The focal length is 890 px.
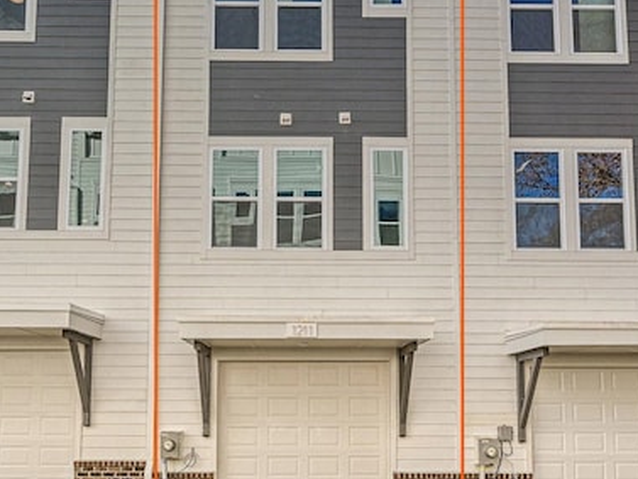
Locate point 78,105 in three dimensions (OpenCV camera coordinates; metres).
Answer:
(-3.13, -1.74, 11.60)

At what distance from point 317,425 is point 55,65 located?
5.79m

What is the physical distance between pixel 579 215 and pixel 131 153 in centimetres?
585

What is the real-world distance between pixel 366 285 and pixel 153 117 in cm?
352

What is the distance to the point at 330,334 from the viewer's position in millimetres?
10104

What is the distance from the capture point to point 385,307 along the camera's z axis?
441 inches

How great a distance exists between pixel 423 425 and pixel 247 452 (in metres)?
2.23

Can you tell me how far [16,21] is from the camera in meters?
11.8

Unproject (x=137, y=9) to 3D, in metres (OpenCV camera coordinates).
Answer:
(-2.40, -3.06, 11.82)

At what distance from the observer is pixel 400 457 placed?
10.9 meters

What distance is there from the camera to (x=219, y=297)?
11238mm

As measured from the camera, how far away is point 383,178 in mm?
11516

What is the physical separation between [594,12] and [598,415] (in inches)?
210

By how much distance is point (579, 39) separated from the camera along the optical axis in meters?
11.8

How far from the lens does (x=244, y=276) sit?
444 inches

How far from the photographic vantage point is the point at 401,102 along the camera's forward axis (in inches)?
459

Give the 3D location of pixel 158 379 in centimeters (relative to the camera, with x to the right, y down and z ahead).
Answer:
(-199, 174, 1105)

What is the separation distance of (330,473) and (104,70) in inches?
235
